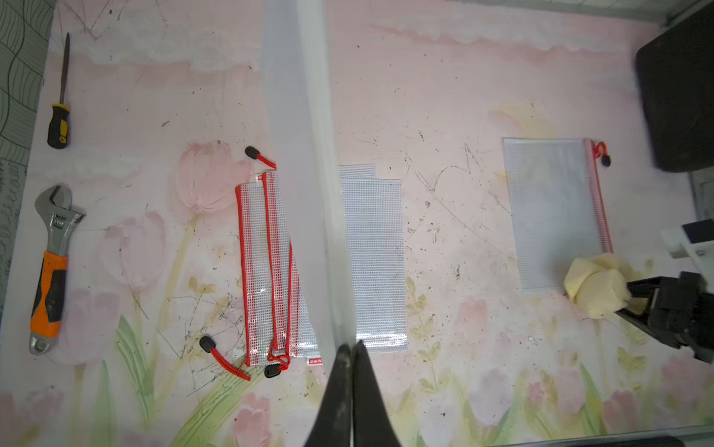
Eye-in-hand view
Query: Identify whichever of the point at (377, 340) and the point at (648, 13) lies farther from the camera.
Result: The point at (648, 13).
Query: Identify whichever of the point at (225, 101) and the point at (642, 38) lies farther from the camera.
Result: The point at (642, 38).
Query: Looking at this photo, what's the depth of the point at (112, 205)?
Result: Somewhere near 13.9 inches.
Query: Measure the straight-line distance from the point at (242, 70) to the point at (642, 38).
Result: approx 32.0 inches
